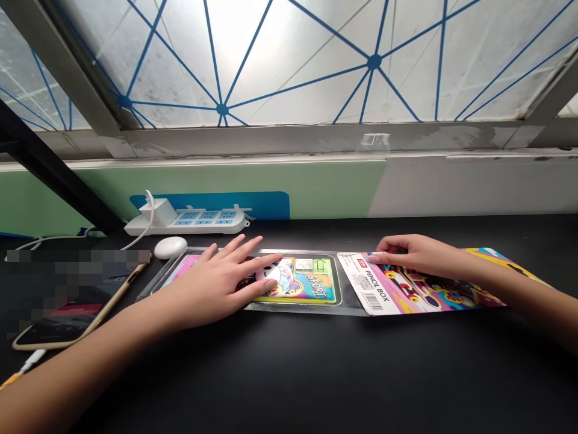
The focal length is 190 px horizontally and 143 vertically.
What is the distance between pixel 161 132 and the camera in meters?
0.371

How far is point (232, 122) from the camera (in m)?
0.363

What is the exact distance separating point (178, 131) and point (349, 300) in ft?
1.584

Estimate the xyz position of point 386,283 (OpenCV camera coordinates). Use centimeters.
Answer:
(13.0, 11.7, 25.6)

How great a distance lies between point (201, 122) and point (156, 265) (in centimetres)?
35.9

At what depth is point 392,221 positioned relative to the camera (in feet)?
1.470

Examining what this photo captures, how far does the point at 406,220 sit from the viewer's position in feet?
1.456

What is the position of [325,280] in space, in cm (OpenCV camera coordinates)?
(4.8, 11.1, 25.2)

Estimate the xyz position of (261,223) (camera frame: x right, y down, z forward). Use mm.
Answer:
(-72, 23, 502)

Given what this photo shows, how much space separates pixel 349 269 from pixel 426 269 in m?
0.094

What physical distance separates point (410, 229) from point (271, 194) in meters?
0.338

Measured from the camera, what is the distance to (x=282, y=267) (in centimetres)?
27.3

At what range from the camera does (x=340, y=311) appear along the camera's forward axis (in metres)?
0.215

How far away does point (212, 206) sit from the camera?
0.429 metres

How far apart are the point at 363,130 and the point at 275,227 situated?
0.336 metres

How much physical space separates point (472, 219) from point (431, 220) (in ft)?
0.262

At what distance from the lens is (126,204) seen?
420 millimetres

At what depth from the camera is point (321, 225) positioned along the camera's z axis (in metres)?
0.485
